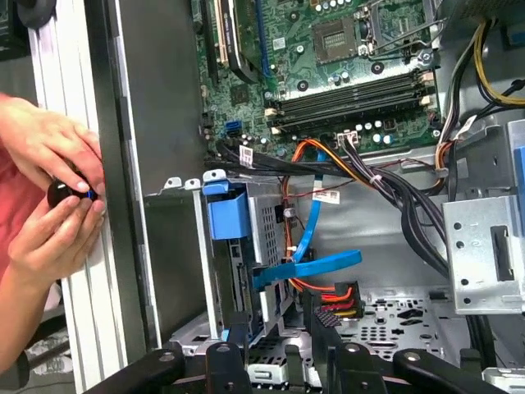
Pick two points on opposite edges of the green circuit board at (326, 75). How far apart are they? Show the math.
Actual size ≈ 24.4 cm
Edge pixels: (201, 84), (431, 68)
Apparent size = √((431 − 201)² + (84 − 68)²) = 231 px
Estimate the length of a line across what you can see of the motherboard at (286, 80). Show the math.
Actual size ≈ 24.8 cm
Edge pixels: (200, 80), (434, 80)
Apparent size = 434 − 200 = 234 px
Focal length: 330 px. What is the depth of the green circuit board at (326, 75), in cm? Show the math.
Distance from the camera = focal length × actual size / apparent size = 330 × 24.4 / 231 = 34.9 cm
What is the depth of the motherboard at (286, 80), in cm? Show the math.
Distance from the camera = focal length × actual size / apparent size = 330 × 24.8 / 234 = 35.0 cm
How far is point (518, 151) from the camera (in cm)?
15.8
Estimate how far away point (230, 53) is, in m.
0.297
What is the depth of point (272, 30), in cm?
35.4
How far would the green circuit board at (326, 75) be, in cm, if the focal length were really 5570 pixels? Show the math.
Distance from the camera = focal length × actual size / apparent size = 5570 × 24.4 / 231 = 588.3 cm
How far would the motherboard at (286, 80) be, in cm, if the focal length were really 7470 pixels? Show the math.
Distance from the camera = focal length × actual size / apparent size = 7470 × 24.8 / 234 = 791.7 cm
